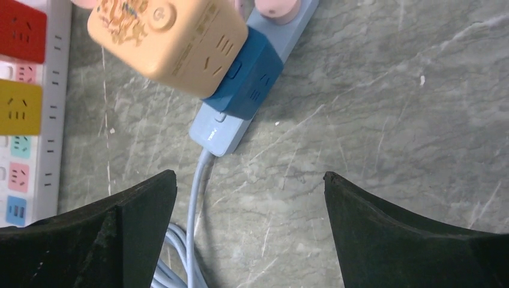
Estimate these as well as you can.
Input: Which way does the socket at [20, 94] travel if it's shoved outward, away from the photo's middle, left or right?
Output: left
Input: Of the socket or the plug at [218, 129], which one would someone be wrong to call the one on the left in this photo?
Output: the plug
